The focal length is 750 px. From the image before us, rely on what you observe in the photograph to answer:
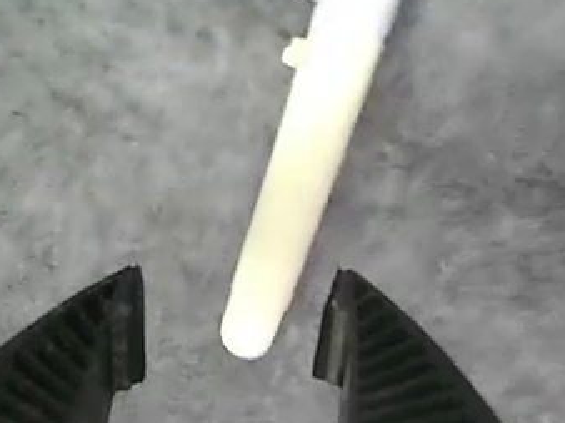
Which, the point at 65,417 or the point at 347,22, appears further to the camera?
the point at 347,22

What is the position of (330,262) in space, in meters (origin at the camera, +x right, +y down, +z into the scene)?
(0.010, 0.010, 0.156)

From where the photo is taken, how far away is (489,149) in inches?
5.61

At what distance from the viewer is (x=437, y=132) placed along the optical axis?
141 mm

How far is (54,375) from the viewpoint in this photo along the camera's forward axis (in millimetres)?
101

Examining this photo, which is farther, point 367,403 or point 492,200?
point 492,200

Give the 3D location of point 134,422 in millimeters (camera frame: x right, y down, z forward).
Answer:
(-35, 50, 179)

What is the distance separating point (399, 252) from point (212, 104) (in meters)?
0.049

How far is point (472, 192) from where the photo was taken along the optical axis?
14.7 cm

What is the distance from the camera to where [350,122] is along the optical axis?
0.431 feet

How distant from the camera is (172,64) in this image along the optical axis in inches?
5.24

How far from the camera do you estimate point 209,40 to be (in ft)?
0.429

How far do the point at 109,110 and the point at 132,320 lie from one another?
0.042 meters

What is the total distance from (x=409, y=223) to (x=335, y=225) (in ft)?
0.047

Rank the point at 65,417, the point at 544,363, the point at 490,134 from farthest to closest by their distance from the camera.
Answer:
the point at 544,363
the point at 490,134
the point at 65,417

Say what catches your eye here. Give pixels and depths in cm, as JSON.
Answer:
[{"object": "white pen", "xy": [354, 45], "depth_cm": 12.3}]

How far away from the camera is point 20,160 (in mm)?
143

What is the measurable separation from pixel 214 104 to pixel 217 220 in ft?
0.083
